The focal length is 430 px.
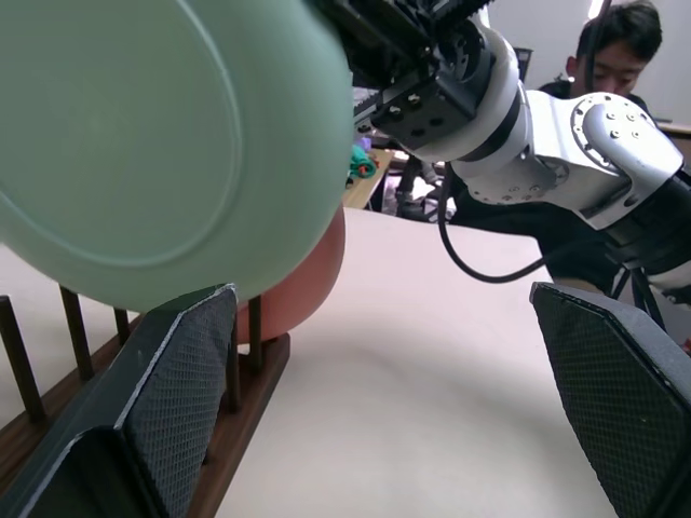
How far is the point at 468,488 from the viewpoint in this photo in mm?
242

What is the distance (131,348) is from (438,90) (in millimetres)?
158

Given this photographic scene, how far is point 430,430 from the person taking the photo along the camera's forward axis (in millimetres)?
279

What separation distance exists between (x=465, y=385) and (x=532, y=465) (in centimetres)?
7.4

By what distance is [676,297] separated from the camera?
9.97 inches

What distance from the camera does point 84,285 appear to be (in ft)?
0.617

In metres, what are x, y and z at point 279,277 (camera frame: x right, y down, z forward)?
(-0.028, 0.007, 0.185)

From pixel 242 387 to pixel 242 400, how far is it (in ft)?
0.038

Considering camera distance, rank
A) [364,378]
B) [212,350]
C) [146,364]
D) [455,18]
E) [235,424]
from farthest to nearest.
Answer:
[364,378], [235,424], [455,18], [212,350], [146,364]

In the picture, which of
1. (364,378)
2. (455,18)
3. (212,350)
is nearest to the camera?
(212,350)

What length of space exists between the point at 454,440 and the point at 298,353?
13.2cm

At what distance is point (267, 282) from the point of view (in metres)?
0.183

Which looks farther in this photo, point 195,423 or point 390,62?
point 390,62

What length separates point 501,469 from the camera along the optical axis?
0.840 ft

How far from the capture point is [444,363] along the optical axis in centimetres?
34.6

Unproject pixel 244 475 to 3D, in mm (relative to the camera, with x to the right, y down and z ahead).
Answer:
(-55, 117, 234)

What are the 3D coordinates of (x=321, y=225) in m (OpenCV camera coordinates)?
(-0.009, -0.016, 0.176)

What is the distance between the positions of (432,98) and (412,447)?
0.665ft

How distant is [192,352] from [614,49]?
3.829ft

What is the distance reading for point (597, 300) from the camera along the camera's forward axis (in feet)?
0.264

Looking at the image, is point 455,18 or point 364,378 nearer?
point 455,18

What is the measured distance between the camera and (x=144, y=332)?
70 mm

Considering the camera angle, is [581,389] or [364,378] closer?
[581,389]
